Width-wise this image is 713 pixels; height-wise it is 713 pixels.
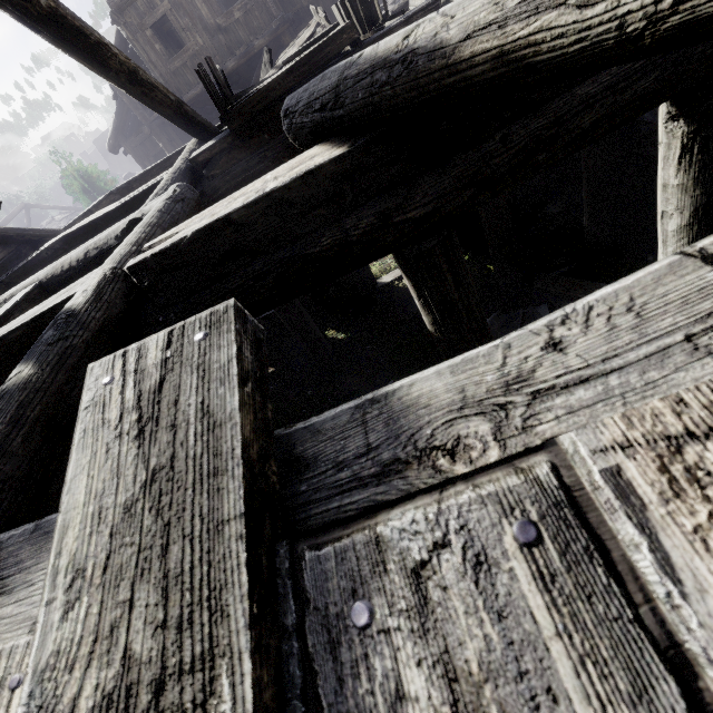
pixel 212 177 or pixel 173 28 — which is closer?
pixel 212 177

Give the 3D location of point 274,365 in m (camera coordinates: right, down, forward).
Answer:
(-2.48, 0.29, 10.80)

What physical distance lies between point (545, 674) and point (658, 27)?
71.1 inches

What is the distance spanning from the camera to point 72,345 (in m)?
2.22

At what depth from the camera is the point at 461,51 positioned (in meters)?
1.61

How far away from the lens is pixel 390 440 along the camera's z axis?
777 mm

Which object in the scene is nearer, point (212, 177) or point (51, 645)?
point (51, 645)

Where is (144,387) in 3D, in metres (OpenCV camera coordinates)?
(-0.51, 0.07, 0.85)

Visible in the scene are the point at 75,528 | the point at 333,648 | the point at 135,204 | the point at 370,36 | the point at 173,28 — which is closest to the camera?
the point at 333,648

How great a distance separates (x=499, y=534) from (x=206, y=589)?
47 centimetres

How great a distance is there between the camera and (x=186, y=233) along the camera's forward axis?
2.62 metres

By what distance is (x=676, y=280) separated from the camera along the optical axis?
2.32 feet

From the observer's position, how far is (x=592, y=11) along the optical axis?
4.04 feet

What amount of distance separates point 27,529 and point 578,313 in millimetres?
1619

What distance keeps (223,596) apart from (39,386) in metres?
2.07

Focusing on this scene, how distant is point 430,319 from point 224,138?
470cm

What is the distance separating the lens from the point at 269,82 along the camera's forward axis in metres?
5.12

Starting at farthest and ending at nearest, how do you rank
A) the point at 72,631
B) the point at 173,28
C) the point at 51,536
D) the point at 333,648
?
the point at 173,28 > the point at 51,536 > the point at 72,631 > the point at 333,648

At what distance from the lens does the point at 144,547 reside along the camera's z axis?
656mm

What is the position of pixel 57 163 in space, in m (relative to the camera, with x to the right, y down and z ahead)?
(-18.96, -12.25, 22.59)

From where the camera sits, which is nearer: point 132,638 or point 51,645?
point 132,638

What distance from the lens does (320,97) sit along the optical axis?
246cm

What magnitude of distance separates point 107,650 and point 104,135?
6107 centimetres
